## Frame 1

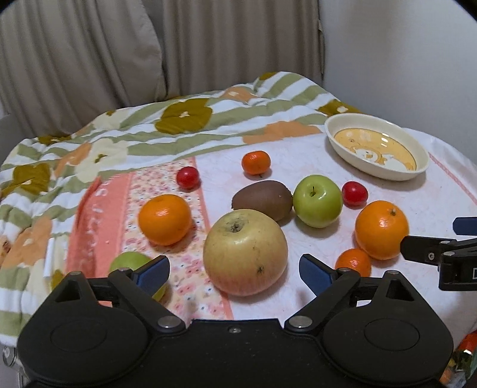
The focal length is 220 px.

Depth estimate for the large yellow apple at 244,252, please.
15.4 cm
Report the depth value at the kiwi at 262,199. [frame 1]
22.5 cm
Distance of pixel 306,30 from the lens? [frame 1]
102.4 cm
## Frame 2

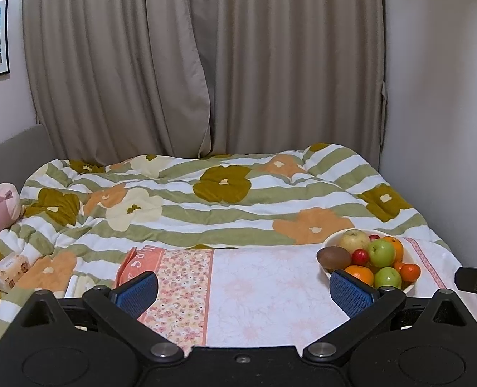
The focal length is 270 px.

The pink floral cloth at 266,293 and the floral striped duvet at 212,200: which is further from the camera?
the floral striped duvet
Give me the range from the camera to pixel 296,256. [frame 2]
51.1 cm
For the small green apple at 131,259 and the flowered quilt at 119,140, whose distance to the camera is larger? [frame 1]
the flowered quilt
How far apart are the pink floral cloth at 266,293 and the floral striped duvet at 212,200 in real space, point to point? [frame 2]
67.8 cm
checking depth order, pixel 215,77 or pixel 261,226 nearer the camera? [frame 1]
pixel 261,226
